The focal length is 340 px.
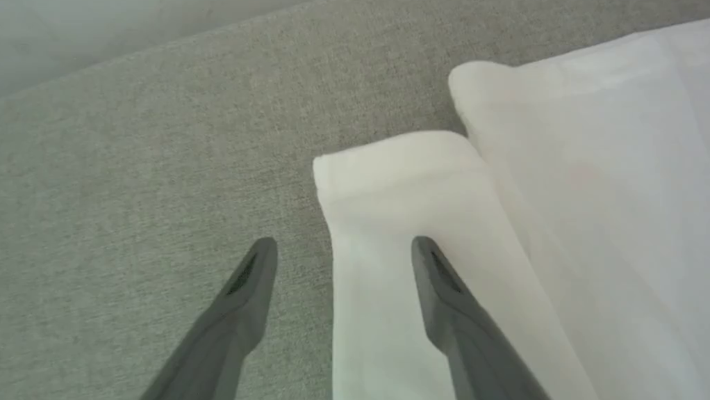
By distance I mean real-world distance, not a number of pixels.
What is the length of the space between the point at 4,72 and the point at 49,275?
0.991 ft

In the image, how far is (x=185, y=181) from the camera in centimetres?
15.0

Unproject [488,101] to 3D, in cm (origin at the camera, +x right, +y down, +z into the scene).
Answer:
(5.3, -3.9, 13.7)

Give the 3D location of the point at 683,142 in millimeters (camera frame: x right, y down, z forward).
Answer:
(127, -22, 127)

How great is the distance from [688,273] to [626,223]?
0.089ft

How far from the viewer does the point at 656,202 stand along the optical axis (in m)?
0.12

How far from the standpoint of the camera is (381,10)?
0.16m

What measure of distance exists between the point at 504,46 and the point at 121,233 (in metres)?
0.19

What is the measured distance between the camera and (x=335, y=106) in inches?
5.90

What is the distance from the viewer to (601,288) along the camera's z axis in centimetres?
12.0

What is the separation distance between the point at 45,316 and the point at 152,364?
0.06 m

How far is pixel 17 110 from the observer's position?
0.567 feet

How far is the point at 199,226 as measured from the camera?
14.4 cm

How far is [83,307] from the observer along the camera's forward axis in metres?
0.14

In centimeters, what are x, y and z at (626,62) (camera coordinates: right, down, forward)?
(11.2, -5.7, 13.6)

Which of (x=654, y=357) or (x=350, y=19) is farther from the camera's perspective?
(x=350, y=19)

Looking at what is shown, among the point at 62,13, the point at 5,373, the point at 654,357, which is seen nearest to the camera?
the point at 654,357

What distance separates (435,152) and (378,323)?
0.07m

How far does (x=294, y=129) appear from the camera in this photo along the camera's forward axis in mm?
149

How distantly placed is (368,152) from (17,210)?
0.554ft

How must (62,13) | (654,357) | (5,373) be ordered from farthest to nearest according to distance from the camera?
1. (62,13)
2. (5,373)
3. (654,357)

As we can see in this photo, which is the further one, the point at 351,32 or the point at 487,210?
the point at 351,32

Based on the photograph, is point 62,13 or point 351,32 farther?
point 62,13
